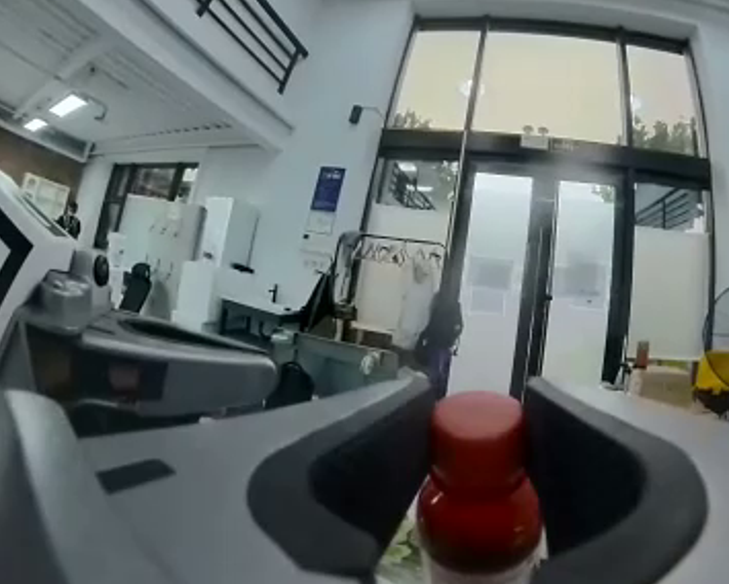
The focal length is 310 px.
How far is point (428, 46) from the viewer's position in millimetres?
2965

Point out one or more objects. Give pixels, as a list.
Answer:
- bottle (479, 543)

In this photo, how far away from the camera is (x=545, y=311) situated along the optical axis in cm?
246.4

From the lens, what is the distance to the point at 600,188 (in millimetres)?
2200

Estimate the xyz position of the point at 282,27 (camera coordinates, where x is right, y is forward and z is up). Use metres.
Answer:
(-1.162, 2.877, 2.822)

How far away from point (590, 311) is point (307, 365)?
2.441 meters

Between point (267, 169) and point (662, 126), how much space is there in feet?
14.275

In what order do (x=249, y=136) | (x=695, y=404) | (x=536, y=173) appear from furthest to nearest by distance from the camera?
(x=249, y=136) → (x=536, y=173) → (x=695, y=404)

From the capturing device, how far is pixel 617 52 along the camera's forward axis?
2020 millimetres

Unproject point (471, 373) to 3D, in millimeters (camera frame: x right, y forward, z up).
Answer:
(934, 2769, -775)

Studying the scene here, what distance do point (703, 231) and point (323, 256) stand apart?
3.768 m

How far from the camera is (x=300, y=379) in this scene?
2.252 m

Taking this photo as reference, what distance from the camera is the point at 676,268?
1.930 meters

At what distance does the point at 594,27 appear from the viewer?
6.896ft

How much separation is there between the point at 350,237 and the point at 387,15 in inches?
108.16

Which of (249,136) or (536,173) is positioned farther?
(249,136)

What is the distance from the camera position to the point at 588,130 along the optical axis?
223.6 cm

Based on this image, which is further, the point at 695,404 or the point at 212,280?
the point at 212,280
